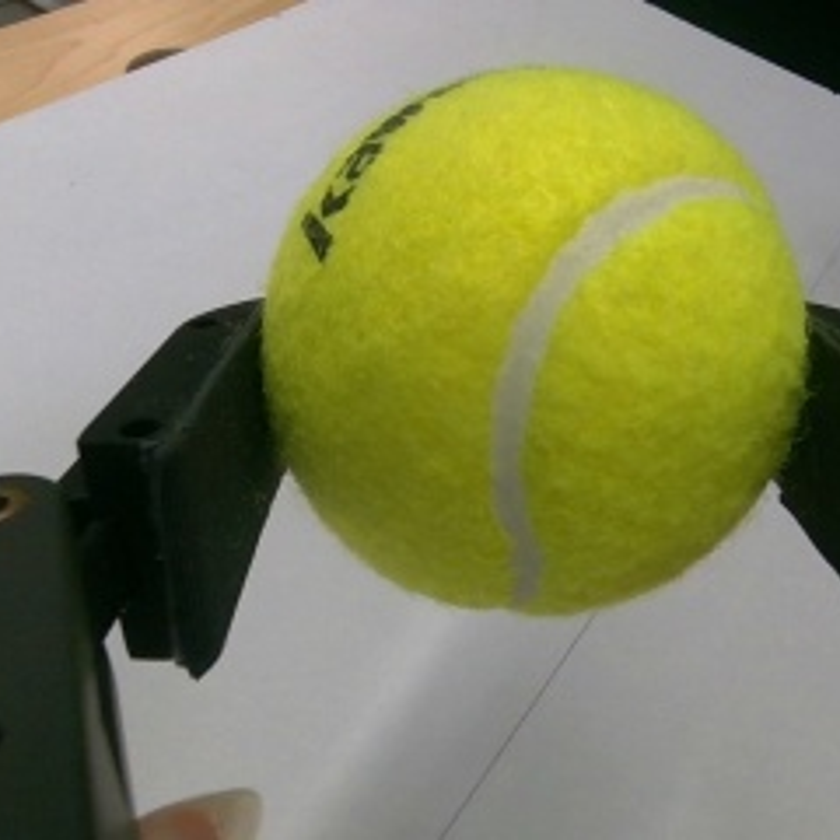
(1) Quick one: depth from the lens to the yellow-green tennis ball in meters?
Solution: 0.077
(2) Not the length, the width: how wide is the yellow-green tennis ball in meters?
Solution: 0.065
